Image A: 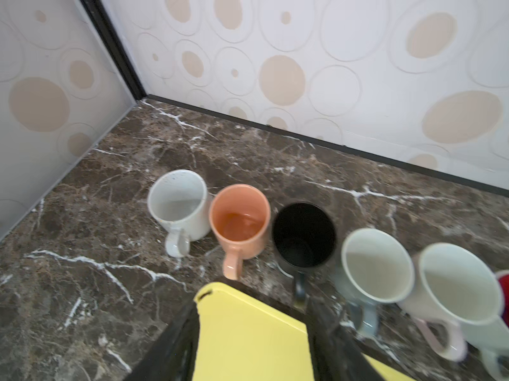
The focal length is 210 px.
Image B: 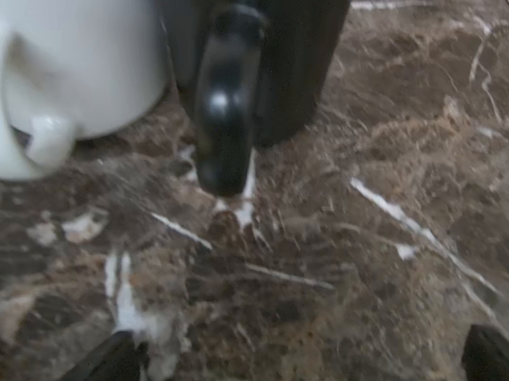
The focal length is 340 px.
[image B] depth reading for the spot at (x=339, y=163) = 17.6 centimeters.
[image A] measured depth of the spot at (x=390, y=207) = 40.8 centimeters.
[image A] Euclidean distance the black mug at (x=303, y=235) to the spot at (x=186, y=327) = 30.8 centimeters.
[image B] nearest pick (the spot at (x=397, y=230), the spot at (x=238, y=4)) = The spot at (x=238, y=4).
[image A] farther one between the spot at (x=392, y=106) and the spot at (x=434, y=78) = The spot at (x=392, y=106).
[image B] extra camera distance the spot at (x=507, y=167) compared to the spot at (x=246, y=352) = 4.0 centimeters.
